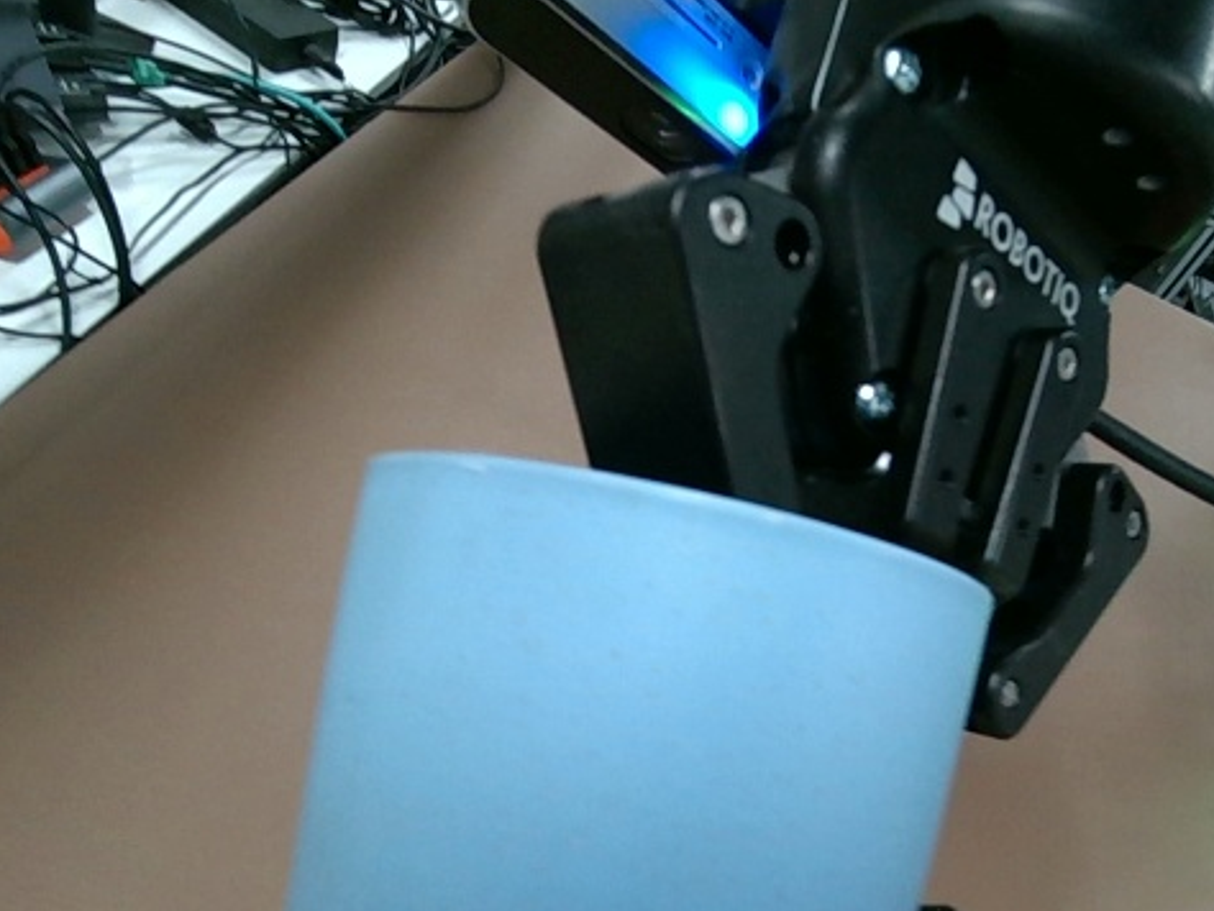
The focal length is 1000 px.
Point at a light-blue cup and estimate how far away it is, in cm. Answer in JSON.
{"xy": [636, 740], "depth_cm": 9.1}
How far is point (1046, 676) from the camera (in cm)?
18.4
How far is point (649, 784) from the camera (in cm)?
9.1
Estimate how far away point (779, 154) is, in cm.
15.5
